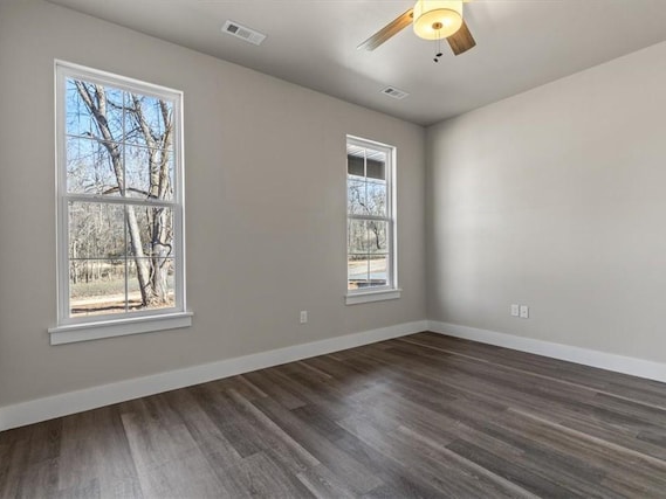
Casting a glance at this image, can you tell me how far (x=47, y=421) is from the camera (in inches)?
96.1

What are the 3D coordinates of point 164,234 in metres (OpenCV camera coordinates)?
(-1.40, -0.13, 3.01)

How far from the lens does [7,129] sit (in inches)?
93.9

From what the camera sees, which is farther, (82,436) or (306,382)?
(306,382)

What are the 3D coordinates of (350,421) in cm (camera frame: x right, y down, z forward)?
(12, 114, 234)

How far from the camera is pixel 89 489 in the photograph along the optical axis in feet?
5.72

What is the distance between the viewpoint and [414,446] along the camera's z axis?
2007 mm

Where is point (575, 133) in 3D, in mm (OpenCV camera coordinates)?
(2398, -1146, 3380)

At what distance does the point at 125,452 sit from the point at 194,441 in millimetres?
359

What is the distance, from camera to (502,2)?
238 centimetres

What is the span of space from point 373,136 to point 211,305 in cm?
275

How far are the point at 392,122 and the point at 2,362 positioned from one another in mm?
4339

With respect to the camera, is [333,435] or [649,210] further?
[649,210]

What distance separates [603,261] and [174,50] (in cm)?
425

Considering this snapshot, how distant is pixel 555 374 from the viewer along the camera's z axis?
308 centimetres

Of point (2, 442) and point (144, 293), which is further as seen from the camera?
point (144, 293)

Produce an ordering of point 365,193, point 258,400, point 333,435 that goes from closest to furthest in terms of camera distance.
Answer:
point 333,435 < point 258,400 < point 365,193

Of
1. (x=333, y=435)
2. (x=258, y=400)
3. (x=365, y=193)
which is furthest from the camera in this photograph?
(x=365, y=193)

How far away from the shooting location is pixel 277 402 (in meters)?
2.65

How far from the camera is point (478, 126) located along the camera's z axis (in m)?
4.26

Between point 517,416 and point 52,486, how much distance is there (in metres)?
2.67

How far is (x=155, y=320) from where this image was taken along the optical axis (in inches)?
113

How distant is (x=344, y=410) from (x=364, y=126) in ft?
10.4
